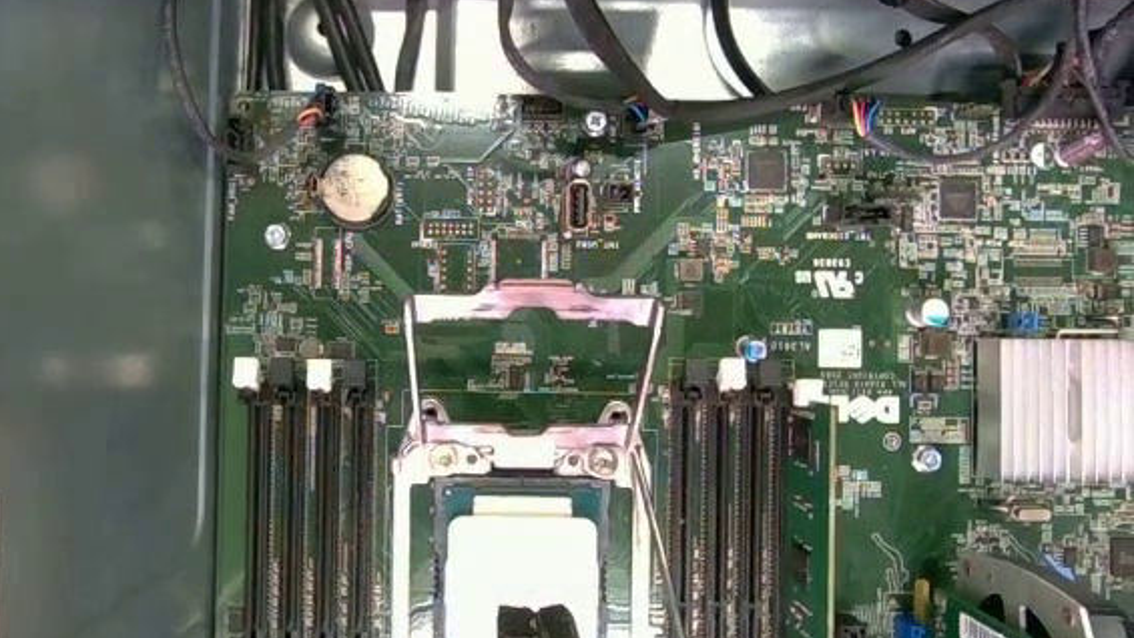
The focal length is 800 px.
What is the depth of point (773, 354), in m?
0.24
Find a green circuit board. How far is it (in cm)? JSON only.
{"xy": [783, 235], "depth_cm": 23.7}
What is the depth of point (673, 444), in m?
0.23
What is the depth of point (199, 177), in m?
0.23
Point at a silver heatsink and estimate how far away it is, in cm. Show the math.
Position in the image: (1056, 400)
Edge pixels: (1054, 340), (1054, 482)
Size in pixels = 482 - 340 = 142 px
Physical size ≈ 4.1 cm
Depth = focal length × physical size / size in pixels = 800 × 4.1 / 142 = 23.1 cm
